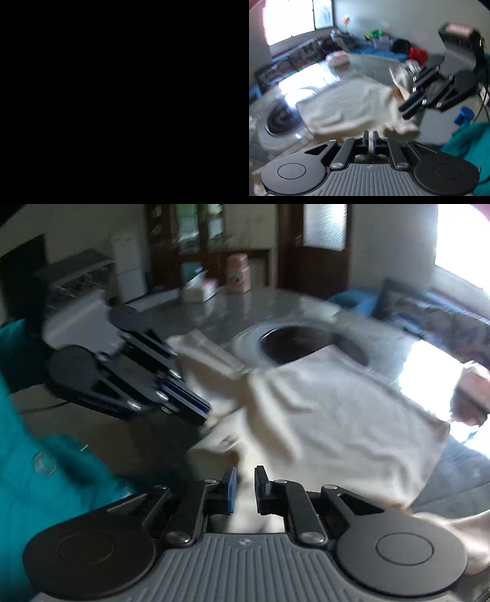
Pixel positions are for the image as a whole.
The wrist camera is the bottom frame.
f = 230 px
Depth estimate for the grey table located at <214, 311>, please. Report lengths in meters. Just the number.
0.602
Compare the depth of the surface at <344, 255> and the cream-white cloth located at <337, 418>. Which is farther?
surface at <344, 255>
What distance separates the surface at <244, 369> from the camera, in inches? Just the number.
14.8
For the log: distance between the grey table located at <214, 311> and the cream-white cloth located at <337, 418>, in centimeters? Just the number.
48.9
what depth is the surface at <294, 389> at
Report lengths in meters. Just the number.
0.329
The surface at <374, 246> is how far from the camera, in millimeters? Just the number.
1323
